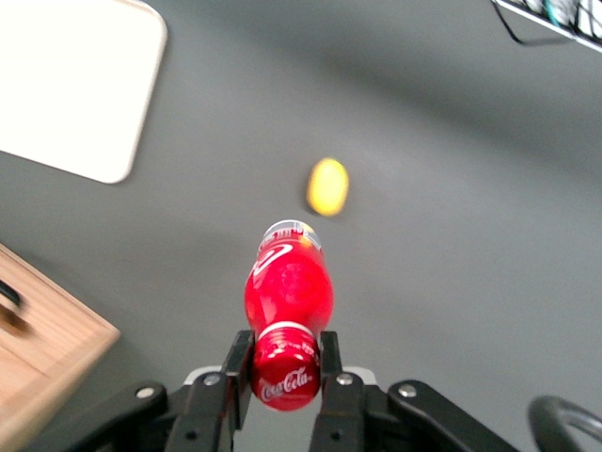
Between the red bottle @ (x=289, y=283) and the spot at (x=323, y=141), what's closest to the camera? Reply in plain English. -> The red bottle @ (x=289, y=283) is closer to the camera.
Between the spot at (x=486, y=438) and the spot at (x=311, y=19), what's closest to the camera? Reply in plain English. -> The spot at (x=486, y=438) is closer to the camera.
need distance the spot at (x=554, y=174) to the red bottle @ (x=289, y=283)
Reply in plain English. -> Roughly 62.6 centimetres in a straight line.
What's the length of the vector from the spot at (x=358, y=112) to the spot at (x=486, y=438)? Reply in plain English. -> That's roughly 54.4 centimetres.
What's the depth to the spot at (x=358, y=112)? Reply in plain English. -> Looks like 57.3 centimetres.
